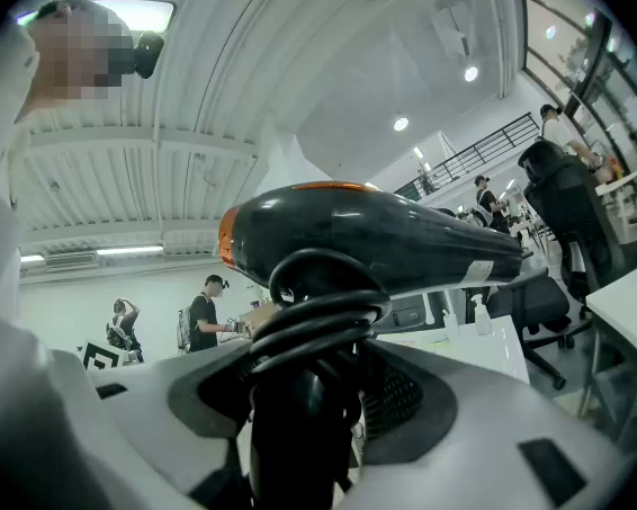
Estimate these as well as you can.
depth difference (point x=166, y=275 farther than point x=166, y=352) = 0.60 metres
farther one between point x=267, y=172 and point x=199, y=200 = Point x=199, y=200
point x=231, y=175 distance from lens = 2.08 metres
point x=180, y=123 or point x=428, y=177 farther away = Point x=428, y=177
point x=231, y=175 / point x=166, y=275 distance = 2.93 metres
point x=199, y=200 ↔ point x=428, y=177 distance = 6.72 metres
